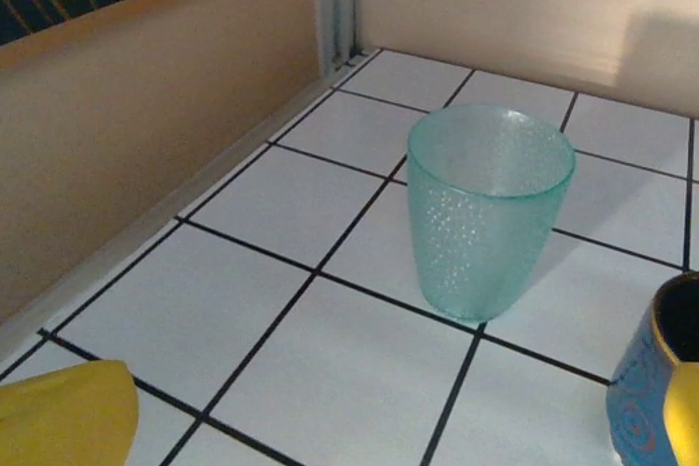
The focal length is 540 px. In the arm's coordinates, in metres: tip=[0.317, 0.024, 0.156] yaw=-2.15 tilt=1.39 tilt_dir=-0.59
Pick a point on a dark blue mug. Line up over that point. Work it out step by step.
Dark blue mug: pixel (644, 401)
Spot straight below the gripper: below the image
Gap right in the image ≈ 0.098 m
Gap up in the image ≈ 0.060 m
Image right, in the arm's axes = (cos(yaw), sin(yaw)) = (cos(-2.15), sin(-2.15)) = (-0.547, -0.837)
Image up, in the arm's axes = (-sin(yaw), cos(yaw)) = (0.837, -0.547)
Move = gap right × image right + gap up × image up = 0.098 × (-0.547, -0.837) + 0.060 × (0.837, -0.547) = (-0.003, -0.115) m
Goal = tip + move = (0.317, 0.024) + (-0.003, -0.115) = (0.314, -0.091) m
Distance to move = √((-0.003)² + (-0.115)²) = 0.115 m
Lined up already (within 0.02 m)? 0.115 ≥ 0.02, so no
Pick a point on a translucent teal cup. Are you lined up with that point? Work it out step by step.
Translucent teal cup: pixel (487, 204)
Spot straight below the gripper: below the image
Gap right in the image ≈ 0.040 m
Gap up in the image ≈ 0.120 m
Image right, in the arm's axes = (cos(yaw), sin(yaw)) = (cos(-2.15), sin(-2.15)) = (-0.547, -0.837)
Image up, in the arm's axes = (-sin(yaw), cos(yaw)) = (0.837, -0.547)
Move = gap right × image right + gap up × image up = 0.040 × (-0.547, -0.837) + 0.120 × (0.837, -0.547) = (0.079, -0.099) m
Goal = tip + move = (0.317, 0.024) + (0.079, -0.099) = (0.396, -0.075) m
Distance to move = √(0.079² + (-0.099)²) = 0.127 m
Lined up (within 0.02 m)? 0.127 ≥ 0.02, so no
